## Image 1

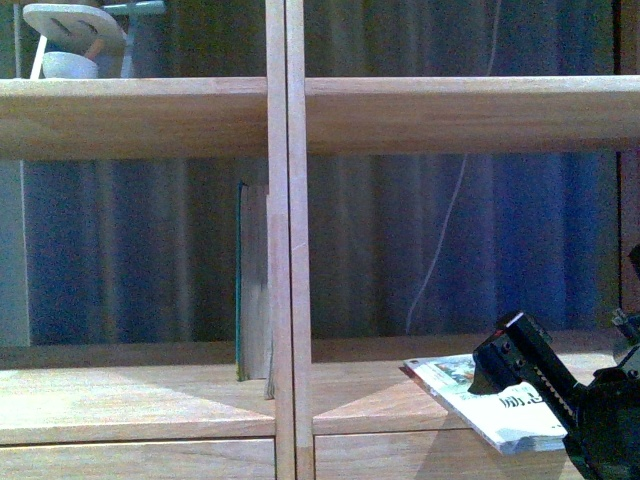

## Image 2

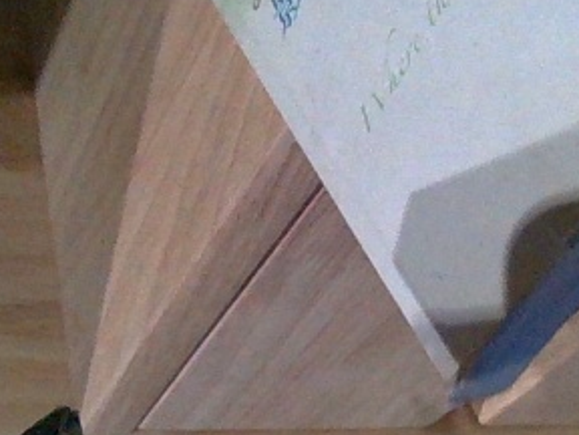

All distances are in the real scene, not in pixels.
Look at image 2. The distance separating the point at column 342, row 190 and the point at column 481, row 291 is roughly 38 mm.
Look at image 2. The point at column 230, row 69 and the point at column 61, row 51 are 159 mm apart.
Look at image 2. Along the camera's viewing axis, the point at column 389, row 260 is 126 mm out.
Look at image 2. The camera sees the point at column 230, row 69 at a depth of 204 mm.
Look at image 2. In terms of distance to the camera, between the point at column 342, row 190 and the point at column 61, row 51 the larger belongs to the point at column 61, row 51.
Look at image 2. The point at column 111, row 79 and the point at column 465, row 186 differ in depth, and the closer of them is the point at column 465, row 186.
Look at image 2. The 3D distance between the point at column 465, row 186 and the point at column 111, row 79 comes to 195 mm.
